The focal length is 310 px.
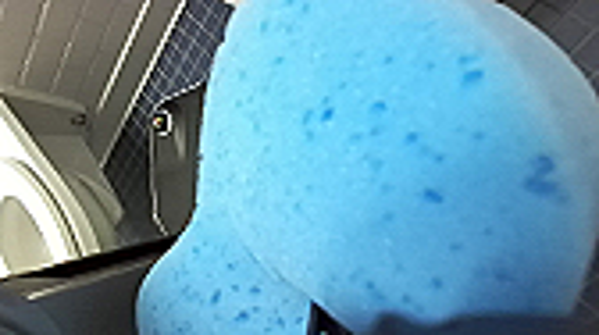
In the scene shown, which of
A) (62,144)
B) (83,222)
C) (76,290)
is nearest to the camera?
(76,290)

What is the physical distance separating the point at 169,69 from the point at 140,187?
1.353ft

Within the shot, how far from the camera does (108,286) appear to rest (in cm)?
19.2

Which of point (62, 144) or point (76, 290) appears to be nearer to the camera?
point (76, 290)

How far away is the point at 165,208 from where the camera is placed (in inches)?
26.05

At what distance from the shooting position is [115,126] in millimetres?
1102

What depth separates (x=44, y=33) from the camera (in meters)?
0.849

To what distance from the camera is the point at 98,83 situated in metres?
1.027

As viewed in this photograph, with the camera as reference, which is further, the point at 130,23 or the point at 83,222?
the point at 130,23

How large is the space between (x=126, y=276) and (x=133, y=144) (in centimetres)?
98.7

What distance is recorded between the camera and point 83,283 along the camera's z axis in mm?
184

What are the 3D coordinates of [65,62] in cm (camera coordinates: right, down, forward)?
(-66.8, -32.1, 91.8)

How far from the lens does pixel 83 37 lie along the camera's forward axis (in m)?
0.934

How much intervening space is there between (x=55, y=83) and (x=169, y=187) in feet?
1.936

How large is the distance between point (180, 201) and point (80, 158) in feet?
1.658

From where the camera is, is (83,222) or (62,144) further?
(62,144)

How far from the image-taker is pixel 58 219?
25.68 inches

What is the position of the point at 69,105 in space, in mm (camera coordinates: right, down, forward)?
(-672, -198, 939)

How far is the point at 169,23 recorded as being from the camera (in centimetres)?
100.3

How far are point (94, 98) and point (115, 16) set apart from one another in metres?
0.273

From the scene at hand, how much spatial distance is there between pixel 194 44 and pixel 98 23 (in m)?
0.298

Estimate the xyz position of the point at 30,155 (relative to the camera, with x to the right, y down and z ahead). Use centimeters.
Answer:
(-59.2, -3.5, 70.3)

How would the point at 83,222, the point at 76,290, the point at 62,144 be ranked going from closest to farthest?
the point at 76,290 → the point at 83,222 → the point at 62,144
